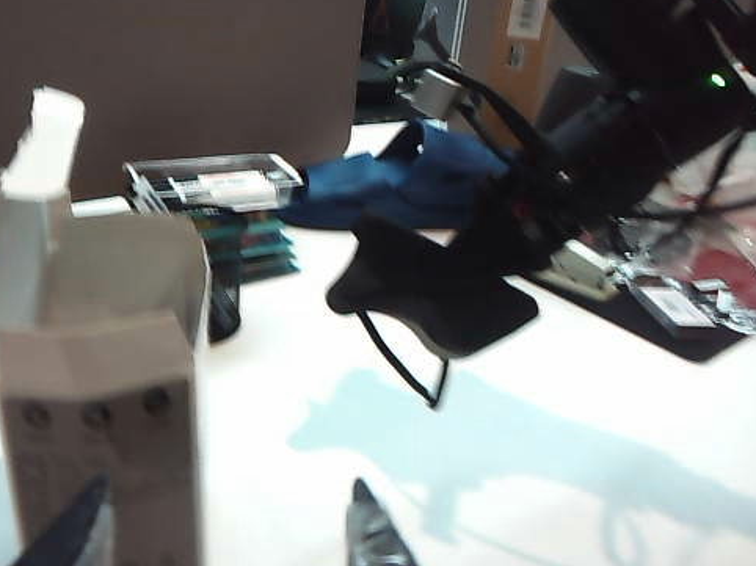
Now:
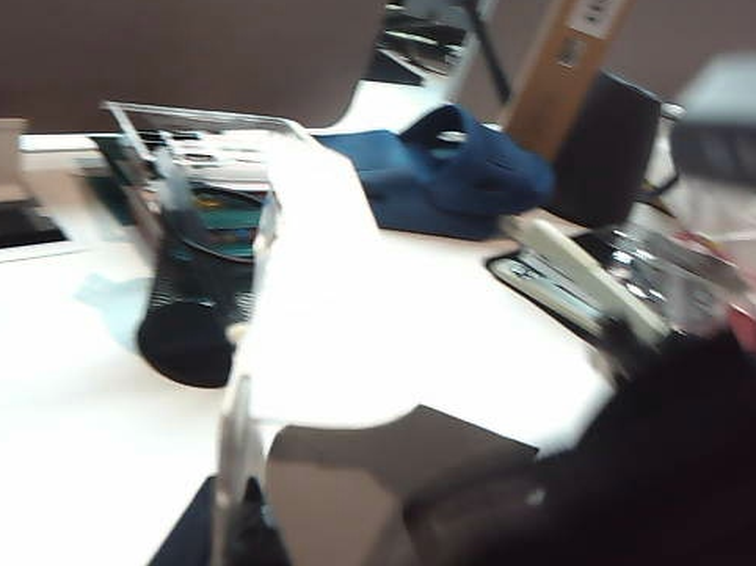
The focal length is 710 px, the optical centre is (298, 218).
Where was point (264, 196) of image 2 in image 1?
[249, 212]
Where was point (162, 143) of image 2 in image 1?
[168, 186]
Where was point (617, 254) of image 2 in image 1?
hidden
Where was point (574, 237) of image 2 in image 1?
hidden
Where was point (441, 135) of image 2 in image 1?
[417, 148]
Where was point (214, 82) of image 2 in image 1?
[218, 139]
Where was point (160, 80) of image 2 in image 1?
[173, 144]
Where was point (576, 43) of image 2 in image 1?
[518, 47]
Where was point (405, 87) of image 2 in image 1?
hidden
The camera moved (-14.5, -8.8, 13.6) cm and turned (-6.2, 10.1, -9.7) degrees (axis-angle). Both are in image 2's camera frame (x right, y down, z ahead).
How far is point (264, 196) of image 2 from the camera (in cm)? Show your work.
Match in image 1: (249, 212)
Lens distortion: small
Without the rotation = (249, 212) rotated by (6.2, -10.1, 9.7) degrees = (128, 114)
Disparity in x = 128 − 264 = -136 px
Pixels from centre = 128 − 298 = -170 px
Depth = (focal length × move right − pixels from centre × move ahead) / disparity = (710 × (-14.5) − (-170) × 13.6) / (-136) = (-10295 − (-2312)) / (-136) = -7983 / (-136) = 58.7 cm
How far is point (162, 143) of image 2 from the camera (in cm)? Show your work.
Match in image 1: (168, 186)
Lens distortion: small
Without the rotation = (168, 186) rotated by (6.2, -10.1, 9.7) degrees = (45, 71)
Disparity in x = 45 − 162 = -117 px
Pixels from centre = 45 − 298 = -253 px
Depth = (focal length × move right − pixels from centre × move ahead) / disparity = (710 × (-14.5) − (-253) × 13.6) / (-117) = (-10295 − (-3440.8)) / (-117) = -6854.2 / (-117) = 58.6 cm
